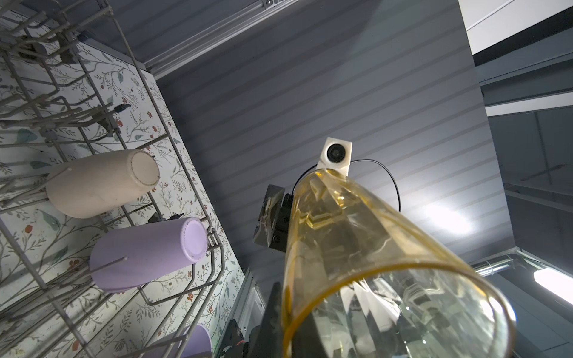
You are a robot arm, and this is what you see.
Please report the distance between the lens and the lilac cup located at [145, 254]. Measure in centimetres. ~26.4 centimetres
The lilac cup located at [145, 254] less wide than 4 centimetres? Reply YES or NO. NO
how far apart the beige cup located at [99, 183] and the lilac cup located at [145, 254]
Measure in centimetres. ~10.1 centimetres
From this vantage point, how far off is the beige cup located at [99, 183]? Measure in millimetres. ~249 millimetres
